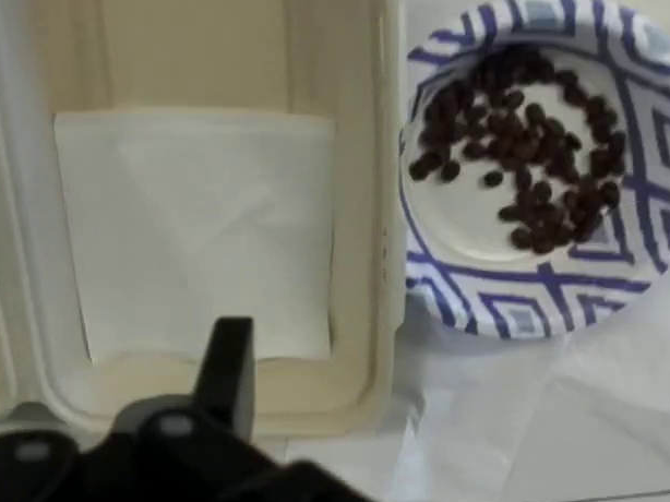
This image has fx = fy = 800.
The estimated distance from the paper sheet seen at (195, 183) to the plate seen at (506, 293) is 151 mm.
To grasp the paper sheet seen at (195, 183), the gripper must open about 117 mm.
